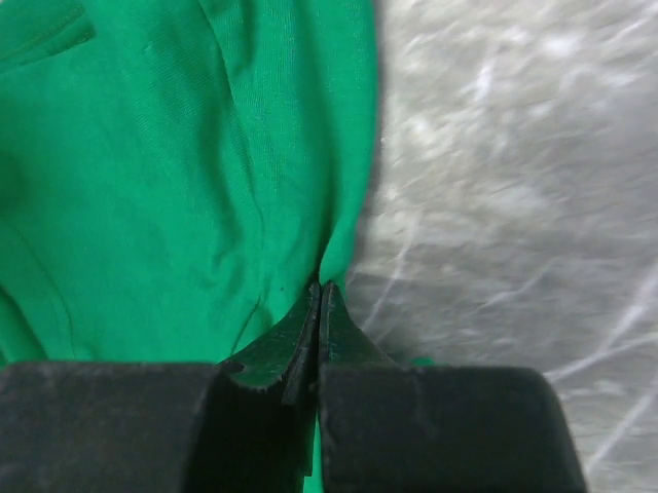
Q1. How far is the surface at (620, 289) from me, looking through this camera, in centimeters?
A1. 13.4 centimeters

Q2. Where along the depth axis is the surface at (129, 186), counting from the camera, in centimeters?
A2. 16.6 centimeters

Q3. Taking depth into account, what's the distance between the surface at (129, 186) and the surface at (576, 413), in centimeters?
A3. 19.5 centimeters

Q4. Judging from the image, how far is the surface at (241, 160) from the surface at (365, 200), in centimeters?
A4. 4.9 centimeters

